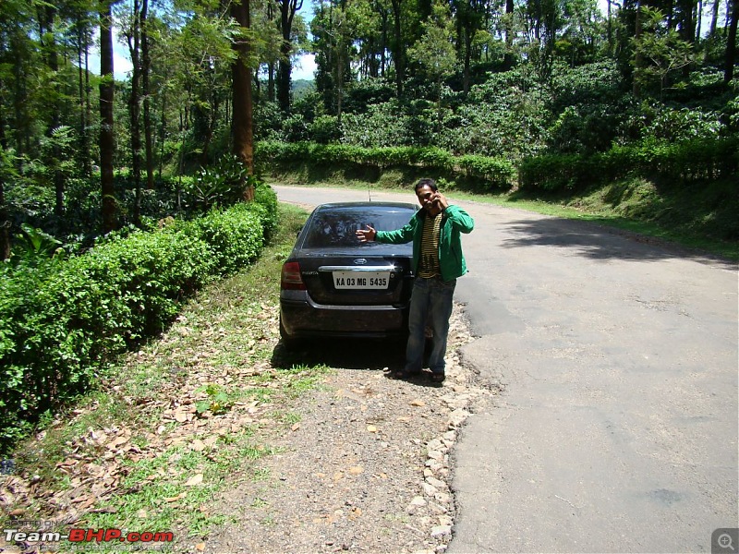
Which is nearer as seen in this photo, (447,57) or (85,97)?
(85,97)

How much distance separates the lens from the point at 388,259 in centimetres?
564

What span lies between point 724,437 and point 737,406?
63 centimetres

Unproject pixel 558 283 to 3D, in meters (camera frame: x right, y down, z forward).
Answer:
(2.94, 0.09, 8.88)

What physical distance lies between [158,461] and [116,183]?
16982mm

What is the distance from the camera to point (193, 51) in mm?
11797

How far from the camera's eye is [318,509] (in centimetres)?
338

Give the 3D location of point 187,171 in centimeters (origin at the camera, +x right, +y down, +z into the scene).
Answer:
(-1481, -859, 4638)

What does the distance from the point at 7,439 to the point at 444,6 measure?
40.7 metres

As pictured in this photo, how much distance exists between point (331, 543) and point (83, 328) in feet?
11.4

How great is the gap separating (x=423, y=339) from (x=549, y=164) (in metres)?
19.6

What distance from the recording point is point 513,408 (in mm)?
4762

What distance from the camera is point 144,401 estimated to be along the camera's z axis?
5.26 metres

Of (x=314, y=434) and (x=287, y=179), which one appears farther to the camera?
(x=287, y=179)

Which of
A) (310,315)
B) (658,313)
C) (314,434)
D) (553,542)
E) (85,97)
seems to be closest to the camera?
(553,542)

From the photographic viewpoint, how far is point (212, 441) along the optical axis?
171 inches

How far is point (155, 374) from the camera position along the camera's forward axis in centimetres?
591

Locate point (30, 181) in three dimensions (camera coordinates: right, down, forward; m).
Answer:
(-5.61, -1.58, 9.47)

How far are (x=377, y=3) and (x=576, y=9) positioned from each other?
22415 millimetres

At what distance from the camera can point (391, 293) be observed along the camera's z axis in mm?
5637

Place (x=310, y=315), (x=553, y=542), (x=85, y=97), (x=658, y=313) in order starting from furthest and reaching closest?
(x=85, y=97) → (x=658, y=313) → (x=310, y=315) → (x=553, y=542)

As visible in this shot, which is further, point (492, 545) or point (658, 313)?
point (658, 313)

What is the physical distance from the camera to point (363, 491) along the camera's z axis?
3572 mm
